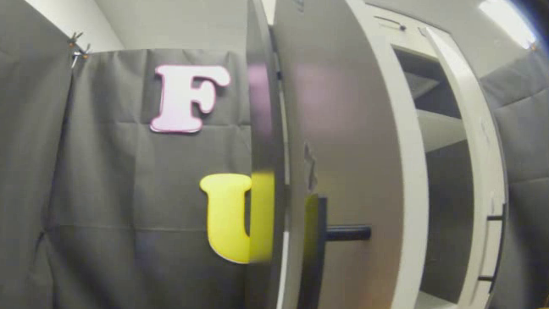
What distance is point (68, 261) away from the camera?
584mm

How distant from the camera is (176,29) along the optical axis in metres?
2.564

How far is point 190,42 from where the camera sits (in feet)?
9.288

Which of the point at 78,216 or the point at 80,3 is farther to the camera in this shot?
the point at 80,3

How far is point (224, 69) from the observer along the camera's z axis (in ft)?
3.403

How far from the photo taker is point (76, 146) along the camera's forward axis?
2.398 feet

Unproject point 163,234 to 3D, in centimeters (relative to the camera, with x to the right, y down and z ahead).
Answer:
(-32.0, 27.1, 71.8)

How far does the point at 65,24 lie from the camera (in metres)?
1.304

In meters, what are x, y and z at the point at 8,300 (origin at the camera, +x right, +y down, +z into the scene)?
(-0.667, 0.431, 0.344)

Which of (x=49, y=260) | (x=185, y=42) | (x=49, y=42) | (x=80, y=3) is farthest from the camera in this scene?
(x=185, y=42)

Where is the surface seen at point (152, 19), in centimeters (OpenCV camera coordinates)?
(-110.0, -168.5, 233.2)

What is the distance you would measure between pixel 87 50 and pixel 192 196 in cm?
93.1

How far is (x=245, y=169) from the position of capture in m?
0.865

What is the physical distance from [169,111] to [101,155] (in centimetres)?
29.7

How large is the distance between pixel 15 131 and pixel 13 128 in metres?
0.016

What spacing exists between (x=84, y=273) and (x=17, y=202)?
0.330 metres

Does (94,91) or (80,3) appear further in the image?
(80,3)

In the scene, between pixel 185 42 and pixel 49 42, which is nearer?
pixel 49 42

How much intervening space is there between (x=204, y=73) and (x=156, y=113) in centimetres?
27.4

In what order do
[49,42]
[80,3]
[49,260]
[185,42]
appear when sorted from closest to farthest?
1. [49,260]
2. [49,42]
3. [80,3]
4. [185,42]

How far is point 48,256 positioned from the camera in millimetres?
564

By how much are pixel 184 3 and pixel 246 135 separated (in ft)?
7.192

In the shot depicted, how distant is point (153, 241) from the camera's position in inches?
27.61
